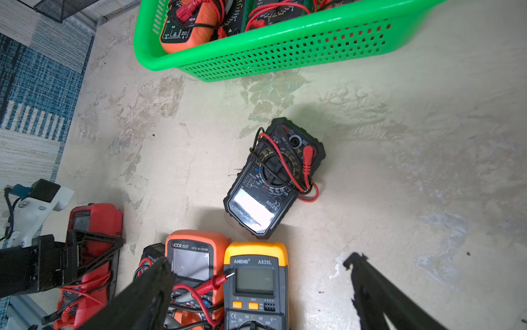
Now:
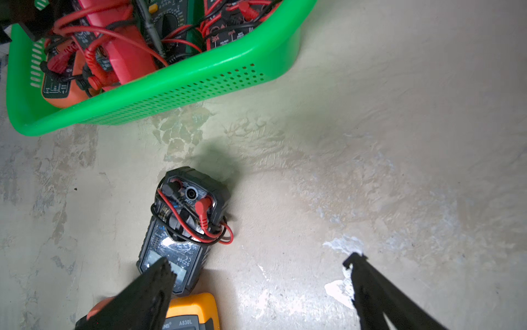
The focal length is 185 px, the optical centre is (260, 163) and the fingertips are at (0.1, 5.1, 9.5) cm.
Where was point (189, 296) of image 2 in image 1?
[266, 241]
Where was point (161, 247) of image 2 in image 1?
[253, 188]
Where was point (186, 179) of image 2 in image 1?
[293, 127]
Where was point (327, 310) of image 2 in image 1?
[415, 283]
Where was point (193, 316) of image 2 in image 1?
[273, 257]
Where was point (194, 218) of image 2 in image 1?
[292, 165]
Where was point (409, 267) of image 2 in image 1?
[523, 254]
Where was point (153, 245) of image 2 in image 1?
[245, 184]
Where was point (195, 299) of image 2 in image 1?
[275, 244]
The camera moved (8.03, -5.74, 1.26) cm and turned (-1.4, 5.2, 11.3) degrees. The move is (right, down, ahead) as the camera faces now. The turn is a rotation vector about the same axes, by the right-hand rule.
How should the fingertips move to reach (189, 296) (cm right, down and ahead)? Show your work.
Match in image 1: (266, 241)
Lens distortion: small
With the camera's turn undone = (266, 241) rotated by (1.4, -5.2, -11.3) degrees = (264, 235)
Parallax in x = 264 − 189 = 75 px
Pixels from centre = 264 − 260 = 4 px
Depth = (focal length × move right − pixels from centre × move ahead) / parallax = (185 × 8.03 − 4 × 1.26) / 75 = (1485.55 − 5.04) / 75 = 1480.51 / 75 = 19.7 cm
Right of the camera ≈ -7.6 cm
Down from the camera ≈ 13.1 cm
Offset = (right, down, depth) − fingertips = (-7.6, 13.1, 19.7) − (0.1, 5.1, 9.5) = (-7.7, 8.0, 10.2) cm
Between the fingers? no
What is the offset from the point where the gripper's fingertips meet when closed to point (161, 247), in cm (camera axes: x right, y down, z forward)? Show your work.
Match in image 1: (253, 188)
Lens distortion: small
With the camera's turn undone = (253, 188) rotated by (1.4, -5.2, -11.3) degrees = (241, 186)
Parallax in x = 241 − 161 = 80 px
Pixels from centre = 241 − 260 = -19 px
Depth = (focal length × move right − pixels from centre × move ahead) / parallax = (185 × 8.03 − (-19) × 1.26) / 80 = (1485.55 − (-23.94)) / 80 = 1509.49 / 80 = 18.9 cm
Right of the camera ≈ -10.1 cm
Down from the camera ≈ 8.0 cm
Offset = (right, down, depth) − fingertips = (-10.1, 8.0, 18.9) − (0.1, 5.1, 9.5) = (-10.2, 2.9, 9.4) cm
Between the fingers? no
